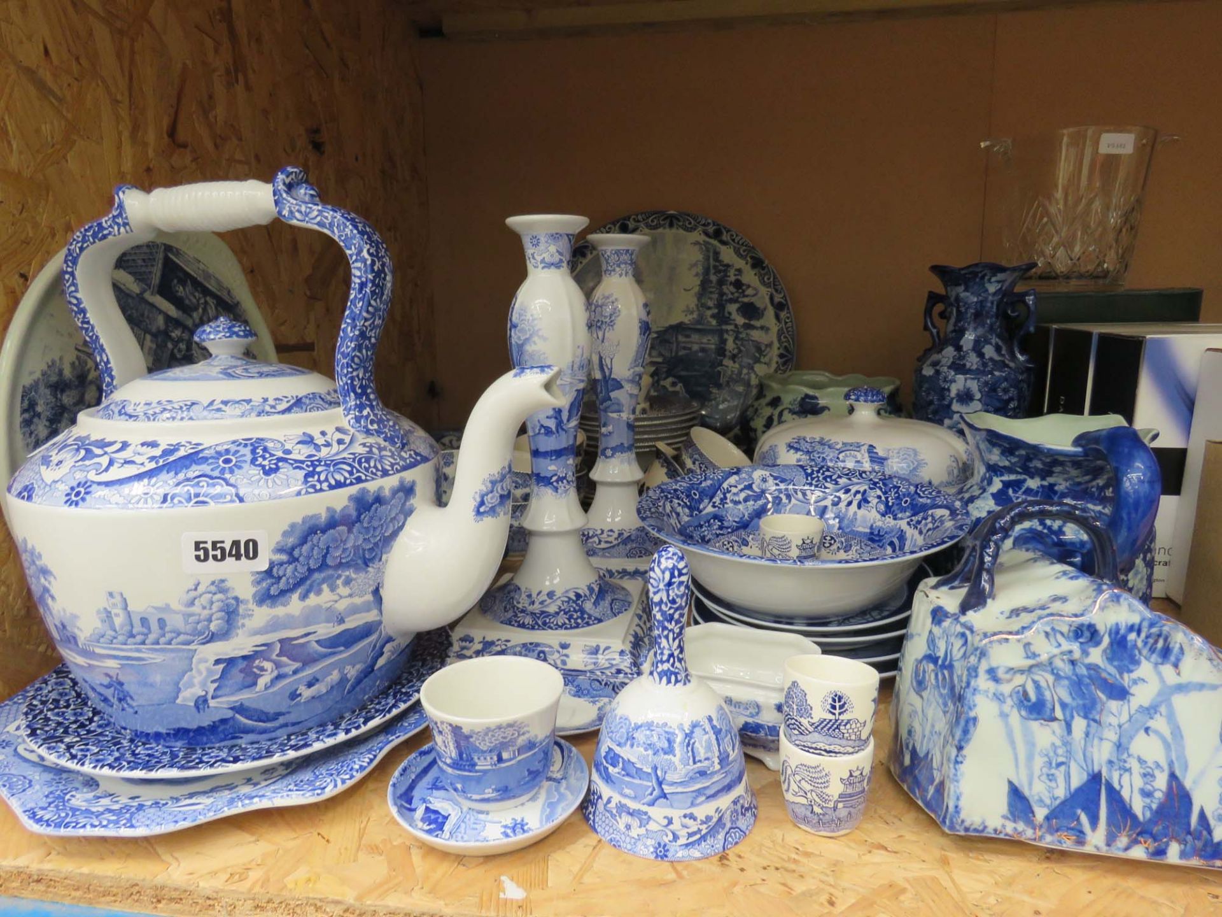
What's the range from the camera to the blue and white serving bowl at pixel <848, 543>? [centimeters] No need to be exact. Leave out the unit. 73
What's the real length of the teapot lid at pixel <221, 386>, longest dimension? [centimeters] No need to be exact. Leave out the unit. 12
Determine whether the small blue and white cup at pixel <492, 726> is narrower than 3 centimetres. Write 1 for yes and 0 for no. 0
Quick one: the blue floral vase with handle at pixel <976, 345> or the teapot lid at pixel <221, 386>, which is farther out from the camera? blue floral vase with handle
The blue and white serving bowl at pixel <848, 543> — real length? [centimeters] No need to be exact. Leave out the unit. 22
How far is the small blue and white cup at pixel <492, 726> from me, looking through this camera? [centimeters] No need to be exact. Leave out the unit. 51
